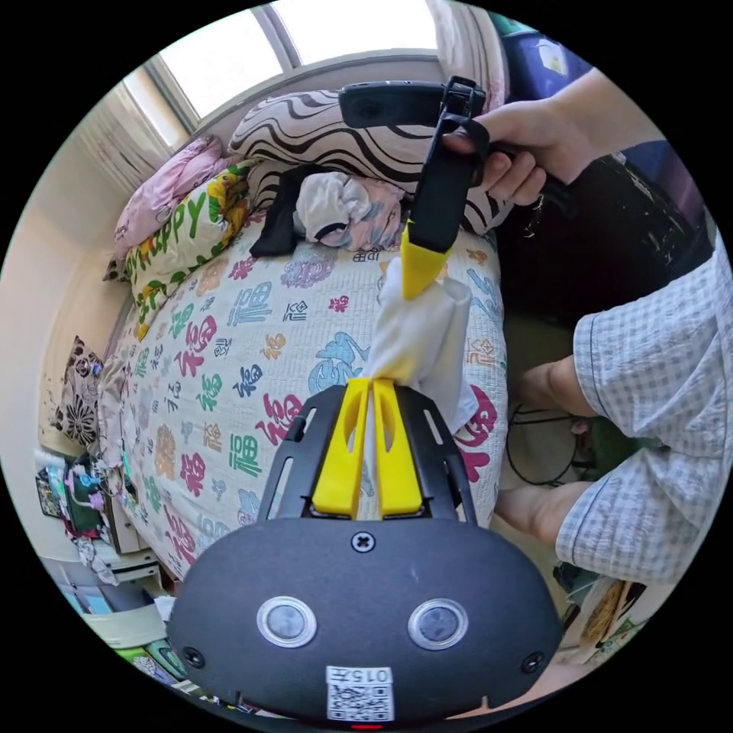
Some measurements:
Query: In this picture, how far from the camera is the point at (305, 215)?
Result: 46.1 cm
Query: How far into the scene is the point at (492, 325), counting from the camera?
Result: 39.6 cm
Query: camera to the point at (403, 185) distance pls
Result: 39.6 cm
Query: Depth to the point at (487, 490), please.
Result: 33.7 cm
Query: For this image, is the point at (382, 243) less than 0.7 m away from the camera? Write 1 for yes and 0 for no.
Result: 1
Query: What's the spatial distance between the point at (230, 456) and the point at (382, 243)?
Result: 64.8 cm
